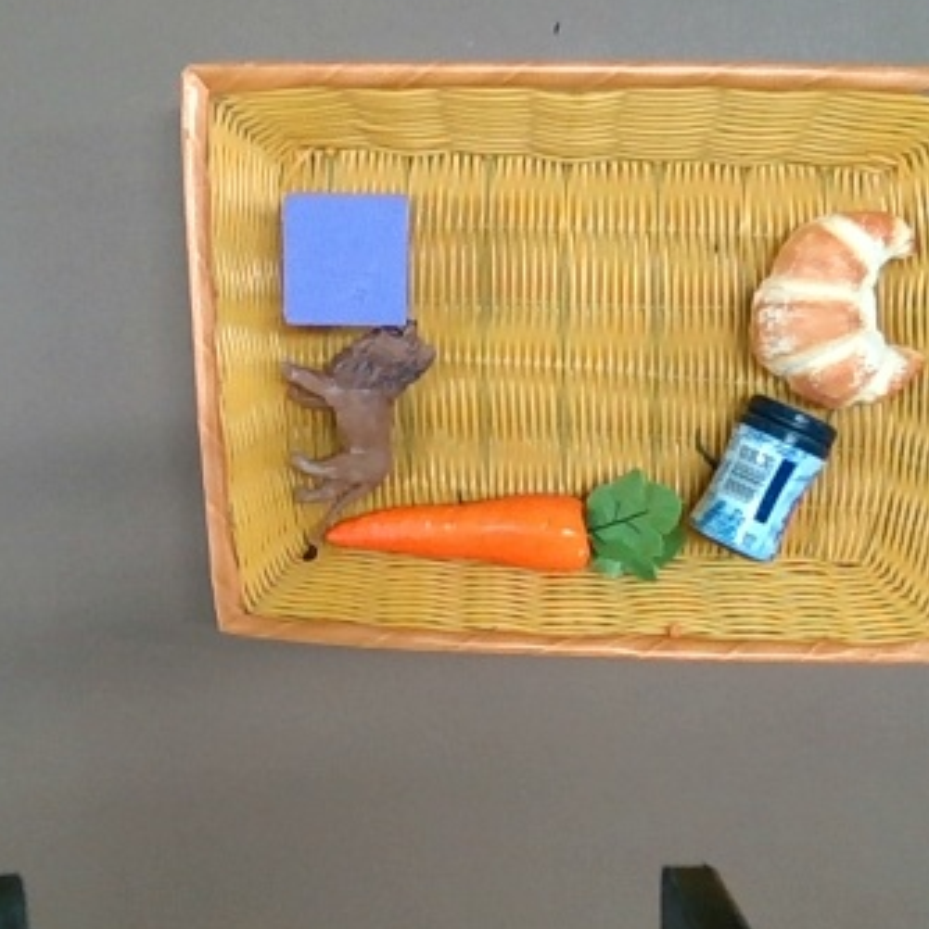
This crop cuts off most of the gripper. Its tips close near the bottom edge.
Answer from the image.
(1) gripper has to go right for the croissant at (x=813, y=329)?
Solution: yes
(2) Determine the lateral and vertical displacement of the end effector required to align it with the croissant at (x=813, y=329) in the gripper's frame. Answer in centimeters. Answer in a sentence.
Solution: In the gripper's own frame, pointing the fingers straight at the croissant at (x=813, y=329) calls for a shift of 20.5 cm to the right and 9.7 cm up.
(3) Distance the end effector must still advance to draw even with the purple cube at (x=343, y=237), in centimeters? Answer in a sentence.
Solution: The purple cube at (x=343, y=237) lies ahead of the gripper tips, along the gripper axis, by 36.1 cm.
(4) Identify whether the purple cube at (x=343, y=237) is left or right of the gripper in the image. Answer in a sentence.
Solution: To bring the tool in line with the purple cube at (x=343, y=237), nudge it left.
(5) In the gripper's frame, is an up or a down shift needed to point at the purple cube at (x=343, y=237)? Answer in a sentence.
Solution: In the gripper's frame, the vertical direction toward the purple cube at (x=343, y=237) is up.
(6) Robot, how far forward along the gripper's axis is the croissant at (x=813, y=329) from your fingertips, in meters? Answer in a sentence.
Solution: The remaining forward travel before the fingers are even with the croissant at (x=813, y=329) is 0.371 m.
